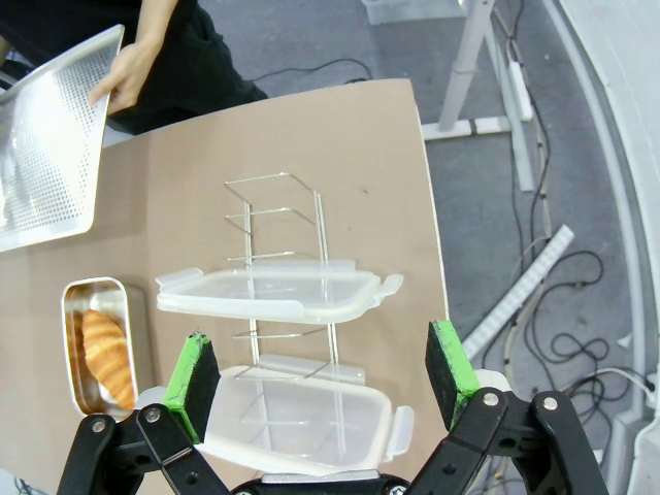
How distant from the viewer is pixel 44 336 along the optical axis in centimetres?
47.6

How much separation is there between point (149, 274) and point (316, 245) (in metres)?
0.232

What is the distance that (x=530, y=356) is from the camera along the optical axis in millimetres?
1246

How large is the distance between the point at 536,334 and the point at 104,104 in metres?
1.458

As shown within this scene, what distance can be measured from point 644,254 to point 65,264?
1.879 m

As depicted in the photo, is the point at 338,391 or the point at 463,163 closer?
the point at 338,391

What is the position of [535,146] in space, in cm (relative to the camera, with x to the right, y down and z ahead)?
(85.1, -45.1, 138.2)

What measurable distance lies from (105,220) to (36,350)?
0.881 ft

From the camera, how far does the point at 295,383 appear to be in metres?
0.411

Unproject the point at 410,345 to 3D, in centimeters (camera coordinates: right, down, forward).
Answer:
(8.6, 10.3, 40.5)

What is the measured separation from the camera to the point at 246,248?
0.447 m

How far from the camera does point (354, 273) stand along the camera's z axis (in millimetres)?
404

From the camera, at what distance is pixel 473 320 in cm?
130.6

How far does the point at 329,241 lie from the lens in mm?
435

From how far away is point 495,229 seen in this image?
4.448 feet

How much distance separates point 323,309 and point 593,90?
1824mm

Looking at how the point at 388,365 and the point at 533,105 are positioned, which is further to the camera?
the point at 533,105

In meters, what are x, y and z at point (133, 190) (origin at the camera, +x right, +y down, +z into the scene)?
(-0.292, -0.092, 0.486)

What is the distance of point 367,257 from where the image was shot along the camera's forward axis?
42.7 cm

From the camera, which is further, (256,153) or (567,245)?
(567,245)

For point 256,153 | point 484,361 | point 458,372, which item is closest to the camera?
point 458,372

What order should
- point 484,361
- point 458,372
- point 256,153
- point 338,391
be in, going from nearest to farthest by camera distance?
point 458,372 < point 338,391 < point 256,153 < point 484,361

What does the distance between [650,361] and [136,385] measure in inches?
68.21
